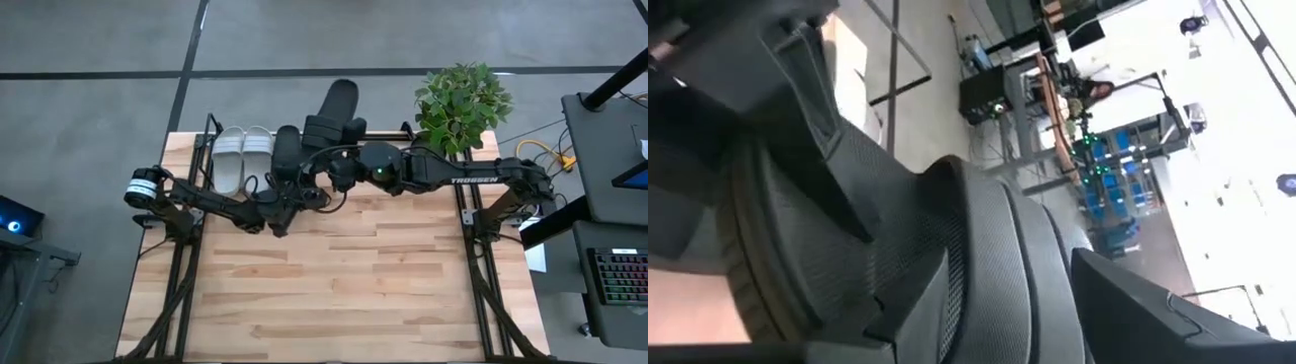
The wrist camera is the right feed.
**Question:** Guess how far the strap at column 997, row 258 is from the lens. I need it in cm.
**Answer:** around 11.3 centimeters

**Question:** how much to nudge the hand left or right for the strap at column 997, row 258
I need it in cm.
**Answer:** 0.6 centimeters to the left

